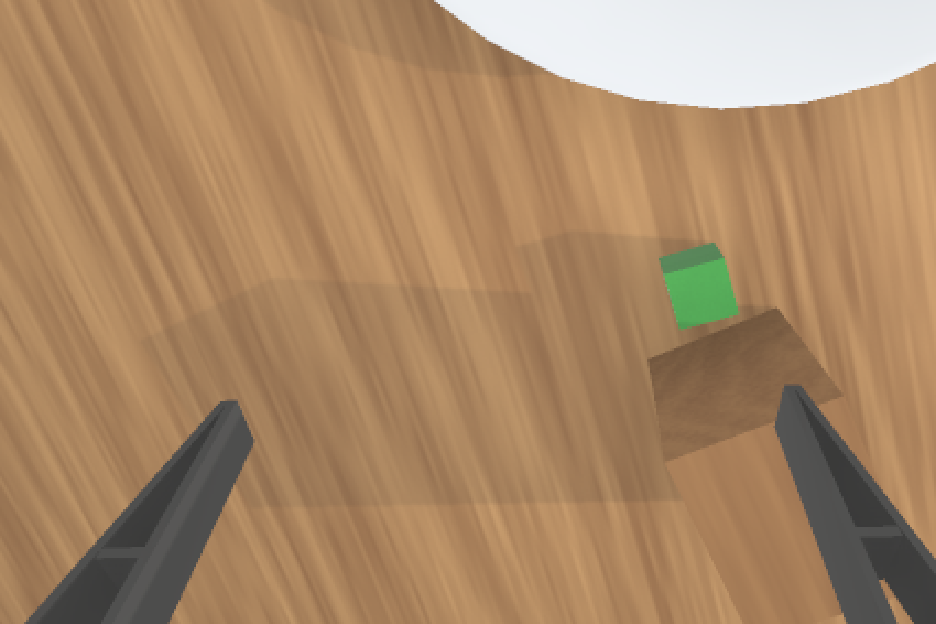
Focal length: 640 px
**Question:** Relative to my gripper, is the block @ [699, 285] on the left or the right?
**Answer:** Right, judging by the image.

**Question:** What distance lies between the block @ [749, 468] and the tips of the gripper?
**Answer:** Close to 63 mm.

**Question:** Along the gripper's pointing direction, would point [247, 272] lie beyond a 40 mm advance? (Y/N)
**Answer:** Y

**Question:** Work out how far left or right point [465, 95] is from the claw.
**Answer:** That's 17 mm to the left.

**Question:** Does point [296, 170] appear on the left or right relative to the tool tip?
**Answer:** Confirmed: left.

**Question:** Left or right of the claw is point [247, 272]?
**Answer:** Left, no doubt.

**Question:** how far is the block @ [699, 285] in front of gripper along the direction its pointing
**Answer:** Still 59 mm.

